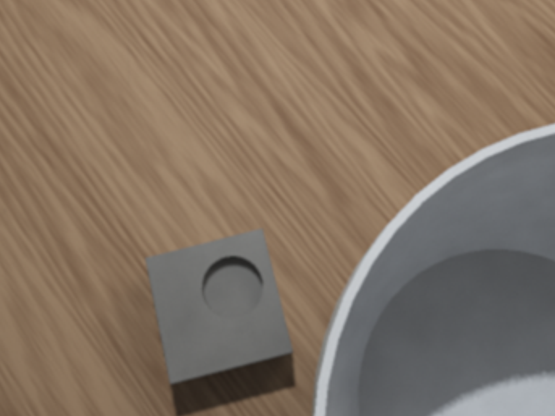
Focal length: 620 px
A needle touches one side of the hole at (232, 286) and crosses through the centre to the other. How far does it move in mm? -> 38 mm
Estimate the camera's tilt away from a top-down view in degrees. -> 10 deg
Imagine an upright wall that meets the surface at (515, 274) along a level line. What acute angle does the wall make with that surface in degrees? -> 90 deg
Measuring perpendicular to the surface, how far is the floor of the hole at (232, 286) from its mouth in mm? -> 9 mm
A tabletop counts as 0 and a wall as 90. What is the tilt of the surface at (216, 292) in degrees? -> 1 deg
